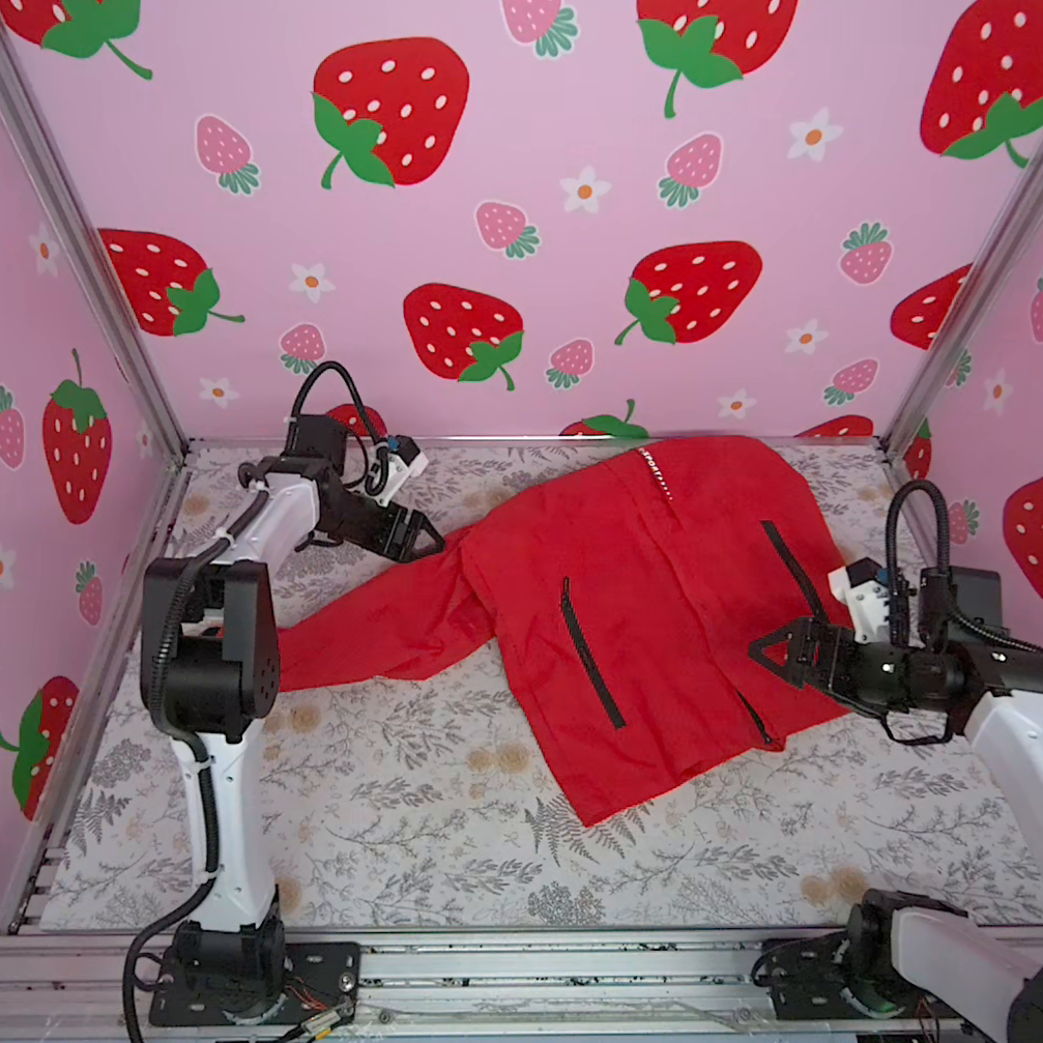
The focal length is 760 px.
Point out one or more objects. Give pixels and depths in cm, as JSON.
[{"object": "red zip-up jacket", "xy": [625, 600], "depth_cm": 96.4}, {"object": "aluminium front rail frame", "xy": [62, 1011], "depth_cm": 73.5}]
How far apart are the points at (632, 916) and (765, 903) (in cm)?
14.4
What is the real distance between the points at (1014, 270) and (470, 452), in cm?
78.9
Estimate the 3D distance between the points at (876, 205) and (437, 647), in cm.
95.8
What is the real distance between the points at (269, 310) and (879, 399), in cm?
95.1
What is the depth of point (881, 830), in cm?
85.1
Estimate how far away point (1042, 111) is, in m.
0.880
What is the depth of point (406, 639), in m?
0.959
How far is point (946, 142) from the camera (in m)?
0.910
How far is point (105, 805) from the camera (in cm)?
86.8
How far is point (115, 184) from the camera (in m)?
0.944
